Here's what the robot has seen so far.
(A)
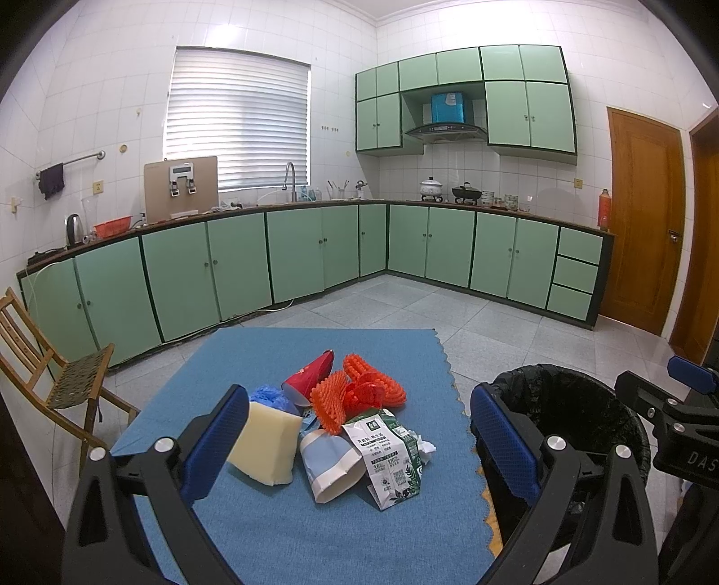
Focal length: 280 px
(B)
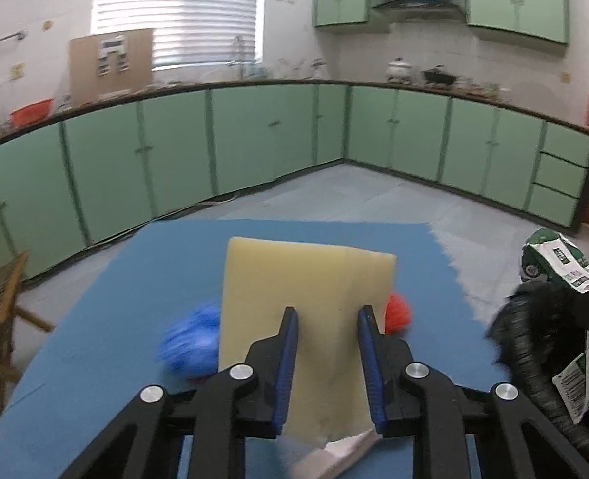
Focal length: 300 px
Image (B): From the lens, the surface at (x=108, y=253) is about 139.9 cm away.
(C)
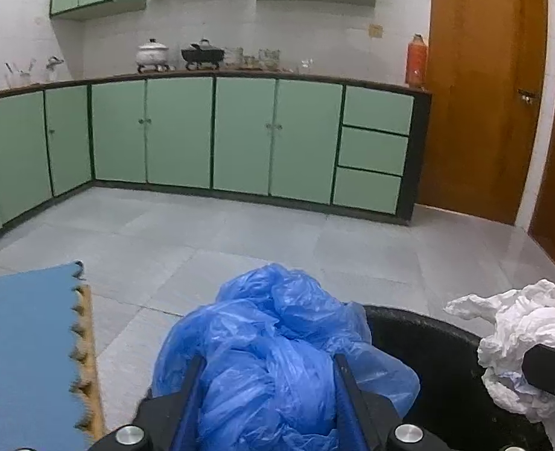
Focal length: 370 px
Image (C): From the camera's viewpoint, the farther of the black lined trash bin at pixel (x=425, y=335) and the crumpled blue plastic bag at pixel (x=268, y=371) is the black lined trash bin.
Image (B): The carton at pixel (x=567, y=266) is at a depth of 12.0 cm.
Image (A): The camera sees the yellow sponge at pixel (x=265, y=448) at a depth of 26.8 cm.
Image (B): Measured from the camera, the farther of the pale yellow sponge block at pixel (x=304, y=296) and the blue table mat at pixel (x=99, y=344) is the blue table mat.
